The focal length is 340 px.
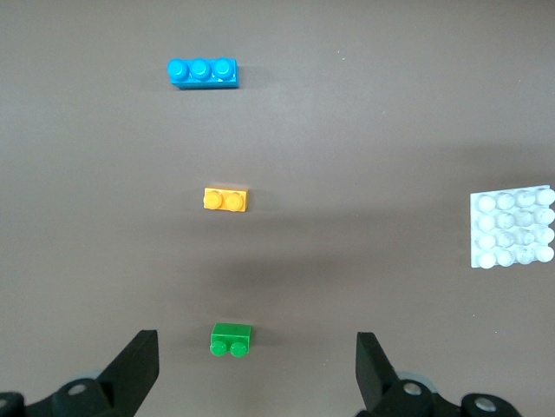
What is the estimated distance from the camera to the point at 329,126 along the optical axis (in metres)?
0.524

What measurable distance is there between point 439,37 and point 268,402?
0.674 m

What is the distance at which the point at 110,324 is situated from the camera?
22.93 inches

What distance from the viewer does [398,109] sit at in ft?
1.706

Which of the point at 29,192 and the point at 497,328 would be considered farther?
the point at 497,328

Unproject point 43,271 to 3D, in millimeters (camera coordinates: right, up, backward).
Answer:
(-401, -100, -564)

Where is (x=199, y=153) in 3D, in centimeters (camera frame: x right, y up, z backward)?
(-12.8, 9.3, -53.1)

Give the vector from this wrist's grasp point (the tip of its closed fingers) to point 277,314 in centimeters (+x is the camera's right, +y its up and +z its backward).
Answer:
(0.6, -11.5, -41.6)

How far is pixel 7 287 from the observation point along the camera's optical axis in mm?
569

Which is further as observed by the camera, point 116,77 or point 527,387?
point 527,387

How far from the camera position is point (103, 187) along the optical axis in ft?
1.770

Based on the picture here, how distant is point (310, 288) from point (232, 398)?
25.4 centimetres

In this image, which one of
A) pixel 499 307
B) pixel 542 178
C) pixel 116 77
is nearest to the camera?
pixel 116 77

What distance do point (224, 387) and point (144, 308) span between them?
0.669ft

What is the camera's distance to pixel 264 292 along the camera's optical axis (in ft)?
1.880

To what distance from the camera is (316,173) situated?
21.16 inches

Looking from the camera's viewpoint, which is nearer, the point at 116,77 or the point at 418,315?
the point at 116,77

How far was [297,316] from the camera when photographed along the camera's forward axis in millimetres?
581

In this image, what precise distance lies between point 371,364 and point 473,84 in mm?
535

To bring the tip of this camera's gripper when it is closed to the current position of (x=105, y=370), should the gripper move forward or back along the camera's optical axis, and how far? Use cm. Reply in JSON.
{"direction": "back", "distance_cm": 4.1}

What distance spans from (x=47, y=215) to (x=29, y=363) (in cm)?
27.8

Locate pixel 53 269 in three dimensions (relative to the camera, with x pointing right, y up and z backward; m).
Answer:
(-0.384, -0.097, -0.564)

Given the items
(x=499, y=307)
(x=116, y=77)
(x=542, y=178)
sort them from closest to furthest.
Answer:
(x=116, y=77)
(x=542, y=178)
(x=499, y=307)

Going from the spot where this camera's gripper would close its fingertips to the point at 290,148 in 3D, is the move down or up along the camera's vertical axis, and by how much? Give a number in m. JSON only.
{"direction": "up", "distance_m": 0.163}

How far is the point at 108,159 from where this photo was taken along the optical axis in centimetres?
53.1

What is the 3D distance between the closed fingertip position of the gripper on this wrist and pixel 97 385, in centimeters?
7.4

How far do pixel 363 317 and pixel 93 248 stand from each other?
474 mm
